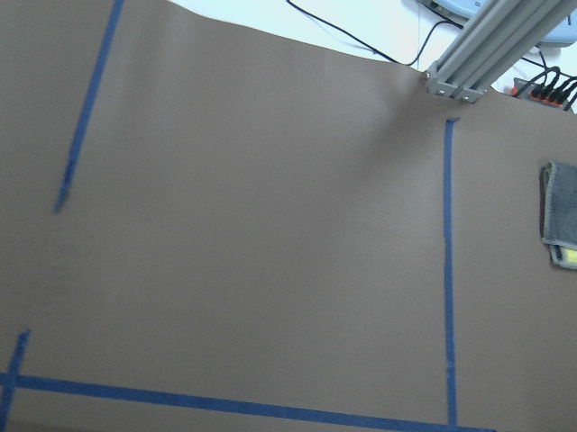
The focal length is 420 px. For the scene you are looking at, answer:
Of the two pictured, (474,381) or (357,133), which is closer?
(474,381)

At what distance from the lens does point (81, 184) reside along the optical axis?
1.322ft

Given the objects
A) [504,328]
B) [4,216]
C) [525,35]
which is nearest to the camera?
[4,216]

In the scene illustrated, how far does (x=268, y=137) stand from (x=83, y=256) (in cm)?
21.9

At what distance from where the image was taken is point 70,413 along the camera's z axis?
0.349 metres

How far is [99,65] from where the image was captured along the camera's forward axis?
0.440m

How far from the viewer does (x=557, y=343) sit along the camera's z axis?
0.456m

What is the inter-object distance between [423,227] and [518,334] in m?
0.153

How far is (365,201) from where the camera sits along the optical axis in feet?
1.501

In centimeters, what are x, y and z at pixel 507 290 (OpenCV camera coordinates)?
(24.0, 7.9, 46.2)

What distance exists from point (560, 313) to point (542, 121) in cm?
24.4

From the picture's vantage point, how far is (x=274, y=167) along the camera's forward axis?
44.7 centimetres

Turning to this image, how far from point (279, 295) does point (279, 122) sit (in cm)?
18.9

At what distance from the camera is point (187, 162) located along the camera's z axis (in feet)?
1.410

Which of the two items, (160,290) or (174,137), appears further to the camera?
(174,137)

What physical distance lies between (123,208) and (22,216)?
0.088 meters

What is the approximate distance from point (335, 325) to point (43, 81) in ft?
1.258

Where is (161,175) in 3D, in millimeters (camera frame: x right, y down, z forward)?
(-127, -43, 421)

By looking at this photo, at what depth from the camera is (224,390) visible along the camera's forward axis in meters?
0.378

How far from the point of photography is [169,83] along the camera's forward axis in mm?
451

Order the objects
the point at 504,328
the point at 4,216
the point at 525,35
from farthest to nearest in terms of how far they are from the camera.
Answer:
the point at 504,328 > the point at 525,35 > the point at 4,216

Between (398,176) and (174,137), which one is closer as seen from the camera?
(174,137)

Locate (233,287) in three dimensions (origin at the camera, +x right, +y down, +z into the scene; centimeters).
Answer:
(-5.3, 6.7, 40.4)
